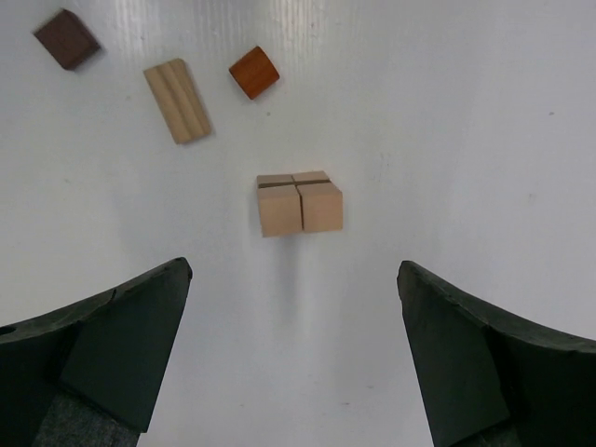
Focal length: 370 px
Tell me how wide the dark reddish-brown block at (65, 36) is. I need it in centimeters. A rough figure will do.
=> roughly 3 centimeters
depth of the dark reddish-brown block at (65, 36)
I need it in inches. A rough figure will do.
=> roughly 10 inches
